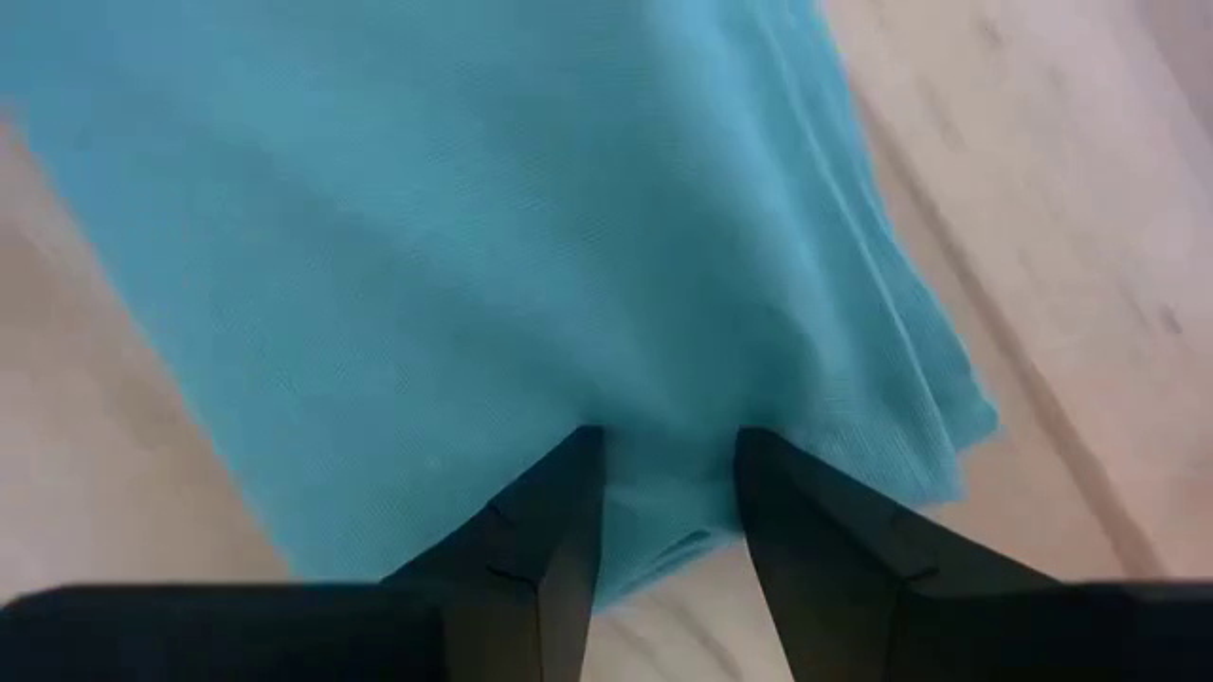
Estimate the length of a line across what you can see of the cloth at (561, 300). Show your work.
Actual size ≈ 14.0 cm
Edges: (126, 300), (935, 300)
Apparent size = 935 − 126 = 809 px
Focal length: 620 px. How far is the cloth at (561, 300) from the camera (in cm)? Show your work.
Depth = focal length × actual size ÷ apparent size = 620 × 14.0 ÷ 809 = 10.7 cm
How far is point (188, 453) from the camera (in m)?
0.10
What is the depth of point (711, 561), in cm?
11.6
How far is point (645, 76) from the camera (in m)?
0.10
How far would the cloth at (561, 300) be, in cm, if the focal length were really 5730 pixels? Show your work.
Depth = focal length × actual size ÷ apparent size = 5730 × 14.0 ÷ 809 = 99.2 cm
